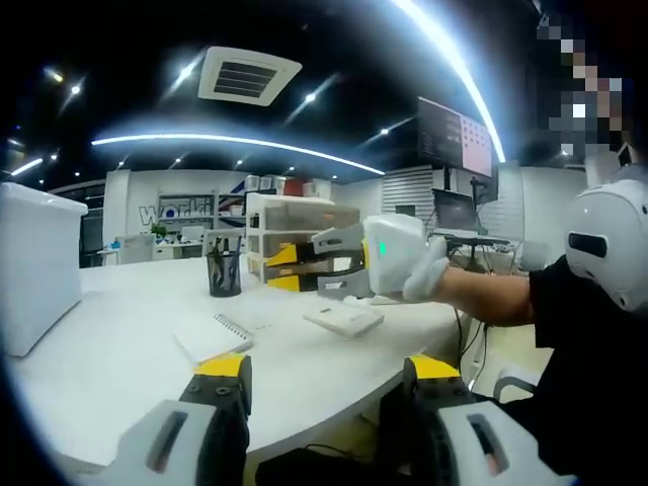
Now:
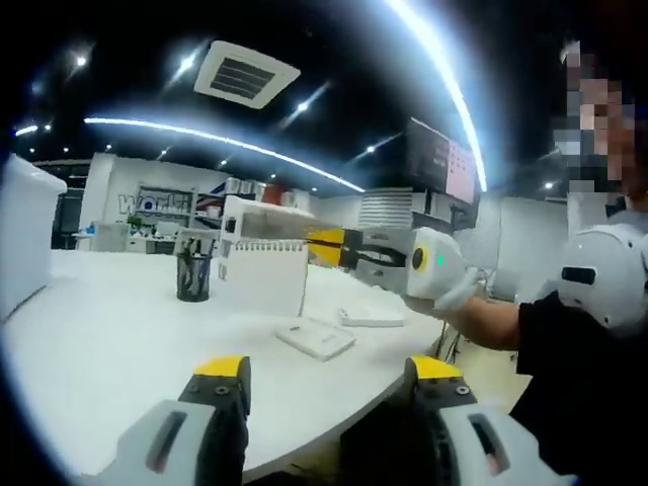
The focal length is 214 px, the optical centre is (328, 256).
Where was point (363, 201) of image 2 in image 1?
[384, 184]
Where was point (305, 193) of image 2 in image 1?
[326, 182]
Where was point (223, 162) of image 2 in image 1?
[239, 162]
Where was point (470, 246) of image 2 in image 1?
[494, 219]
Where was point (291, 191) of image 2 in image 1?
[311, 182]
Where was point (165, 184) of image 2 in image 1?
[184, 191]
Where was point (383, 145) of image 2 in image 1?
[396, 127]
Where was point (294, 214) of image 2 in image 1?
[316, 203]
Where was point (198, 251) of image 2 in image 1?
[227, 249]
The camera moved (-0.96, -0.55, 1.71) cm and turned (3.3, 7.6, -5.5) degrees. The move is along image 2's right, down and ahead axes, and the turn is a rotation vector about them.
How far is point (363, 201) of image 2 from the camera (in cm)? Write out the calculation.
Match in image 1: (384, 184)
Lens distortion: small
Corrected for the turn = (384, 184) rotated by (-3.3, -7.6, 5.5) degrees = (360, 203)
Shift in x = 360 - 363 = -3 px, too small to triangulate
Depth ~ 561.6 cm
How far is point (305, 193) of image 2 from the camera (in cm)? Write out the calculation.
Match in image 1: (326, 182)
Lens distortion: small
Corrected for the turn = (326, 182) rotated by (-3.3, -7.6, 5.5) degrees = (304, 194)
Shift in x = 304 - 305 = -1 px, too small to triangulate
Depth ~ 643.2 cm
